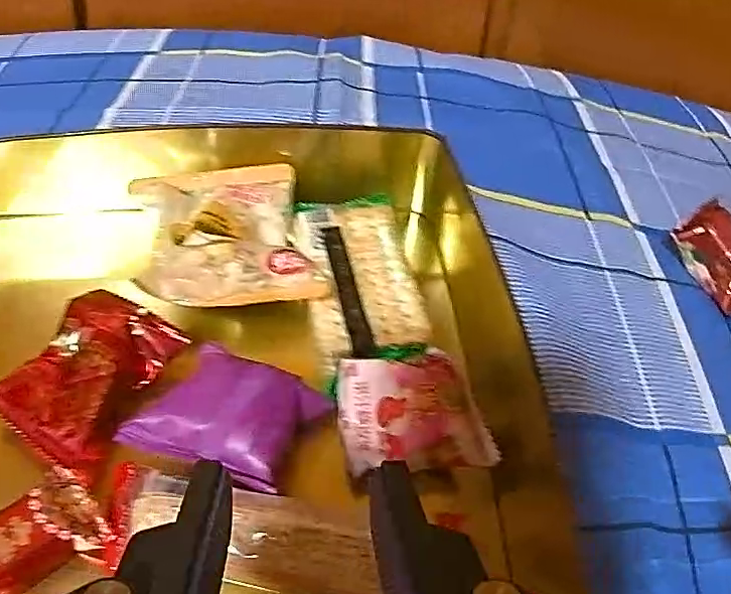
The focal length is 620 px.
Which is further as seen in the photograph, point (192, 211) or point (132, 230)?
point (132, 230)

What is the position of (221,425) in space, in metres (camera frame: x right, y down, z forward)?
(-0.047, 0.042, 0.195)

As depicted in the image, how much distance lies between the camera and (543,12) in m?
0.512

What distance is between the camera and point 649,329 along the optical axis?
30.2 cm

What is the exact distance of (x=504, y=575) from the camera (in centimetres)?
19.7

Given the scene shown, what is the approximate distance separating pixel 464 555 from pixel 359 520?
104 mm

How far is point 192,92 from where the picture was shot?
16.01 inches

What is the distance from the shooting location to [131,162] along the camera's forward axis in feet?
0.950

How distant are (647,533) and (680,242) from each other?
19.1 centimetres

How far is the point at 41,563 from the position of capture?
0.169m

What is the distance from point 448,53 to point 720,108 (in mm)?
320

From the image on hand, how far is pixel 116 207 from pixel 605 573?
286 millimetres

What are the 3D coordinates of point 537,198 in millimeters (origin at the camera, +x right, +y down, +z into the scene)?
(105, -60, 366)

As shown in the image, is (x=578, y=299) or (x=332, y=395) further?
(x=578, y=299)

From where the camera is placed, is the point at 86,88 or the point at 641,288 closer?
the point at 641,288

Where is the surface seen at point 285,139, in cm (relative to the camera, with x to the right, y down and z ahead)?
(-3.8, -7.7, 29.3)

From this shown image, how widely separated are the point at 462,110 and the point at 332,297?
231mm

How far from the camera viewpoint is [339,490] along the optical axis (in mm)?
219

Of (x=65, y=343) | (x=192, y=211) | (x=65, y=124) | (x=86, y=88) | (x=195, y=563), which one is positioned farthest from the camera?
(x=86, y=88)

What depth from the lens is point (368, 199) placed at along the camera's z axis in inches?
12.25

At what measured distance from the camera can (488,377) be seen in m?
0.236

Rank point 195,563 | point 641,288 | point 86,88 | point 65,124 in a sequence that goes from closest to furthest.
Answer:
1. point 195,563
2. point 641,288
3. point 65,124
4. point 86,88

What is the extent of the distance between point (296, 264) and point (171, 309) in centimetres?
6.3
